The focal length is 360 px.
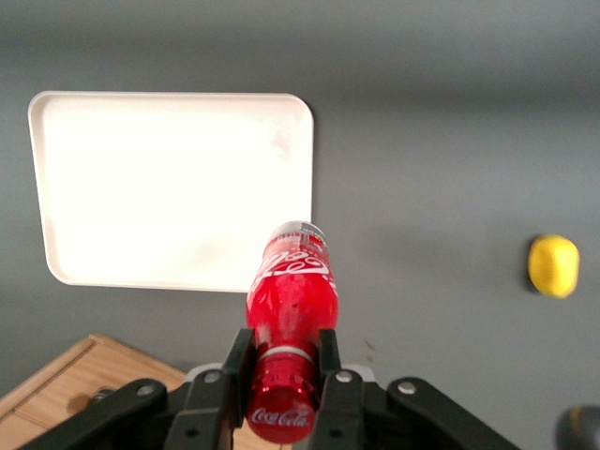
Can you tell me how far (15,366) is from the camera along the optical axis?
566 mm

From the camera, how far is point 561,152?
1.544 ft

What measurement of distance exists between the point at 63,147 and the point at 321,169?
0.357 meters

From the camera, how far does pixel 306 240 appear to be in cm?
24.2

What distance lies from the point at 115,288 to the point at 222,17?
0.407 metres

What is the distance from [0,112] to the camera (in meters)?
0.488

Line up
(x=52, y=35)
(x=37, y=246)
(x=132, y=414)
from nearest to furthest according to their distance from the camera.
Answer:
1. (x=132, y=414)
2. (x=52, y=35)
3. (x=37, y=246)

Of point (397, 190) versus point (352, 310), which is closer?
point (397, 190)

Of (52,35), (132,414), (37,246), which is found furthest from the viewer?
(37,246)

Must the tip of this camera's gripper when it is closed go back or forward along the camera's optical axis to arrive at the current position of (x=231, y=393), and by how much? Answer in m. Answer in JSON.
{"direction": "back", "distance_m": 0.041}

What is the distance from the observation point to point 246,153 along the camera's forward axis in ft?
1.592

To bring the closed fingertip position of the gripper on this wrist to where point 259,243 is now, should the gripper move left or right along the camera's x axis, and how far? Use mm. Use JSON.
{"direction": "left", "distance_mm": 54}

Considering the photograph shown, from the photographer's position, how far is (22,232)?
52.2 centimetres

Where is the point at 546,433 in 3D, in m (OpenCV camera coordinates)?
(0.375, 0.323, 0.556)

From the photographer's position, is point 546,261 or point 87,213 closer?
point 546,261

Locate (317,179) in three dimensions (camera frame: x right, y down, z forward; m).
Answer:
(0.017, -0.062, 0.490)

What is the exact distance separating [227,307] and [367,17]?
43.7 centimetres

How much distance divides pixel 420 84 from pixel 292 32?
0.177m

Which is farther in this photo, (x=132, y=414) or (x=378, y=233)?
(x=378, y=233)

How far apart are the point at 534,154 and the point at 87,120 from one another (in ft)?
1.968

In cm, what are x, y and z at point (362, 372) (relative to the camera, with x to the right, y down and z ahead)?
(1.9, 4.9, 12.0)

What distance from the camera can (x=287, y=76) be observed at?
0.465 m

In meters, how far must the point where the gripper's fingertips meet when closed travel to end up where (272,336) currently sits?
0.007

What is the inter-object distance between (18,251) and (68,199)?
4.66 inches

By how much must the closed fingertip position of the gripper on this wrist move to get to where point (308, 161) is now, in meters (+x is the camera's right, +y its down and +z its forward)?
(0.016, -0.138, 0.328)

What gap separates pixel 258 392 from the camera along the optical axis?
124 mm

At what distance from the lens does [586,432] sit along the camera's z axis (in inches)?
21.74
